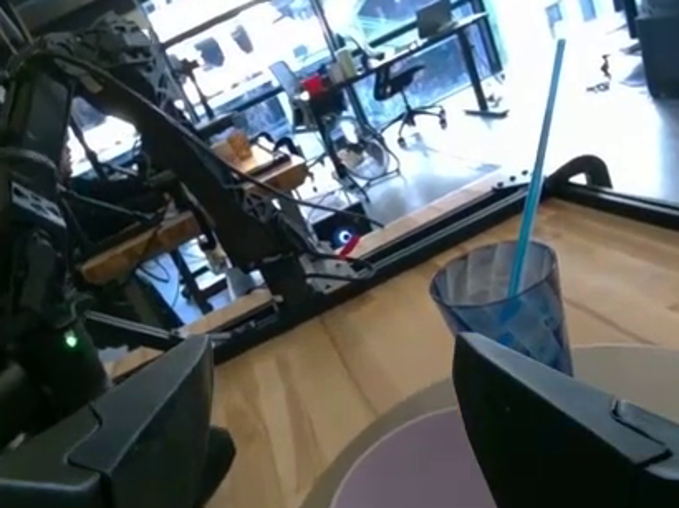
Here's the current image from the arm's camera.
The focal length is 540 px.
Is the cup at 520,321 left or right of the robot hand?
Right!
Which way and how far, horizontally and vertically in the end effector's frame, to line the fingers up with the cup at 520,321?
It's 13.6 cm to the right and 10.0 cm down.
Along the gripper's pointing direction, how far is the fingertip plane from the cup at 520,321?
22.1 cm from the fingertips.
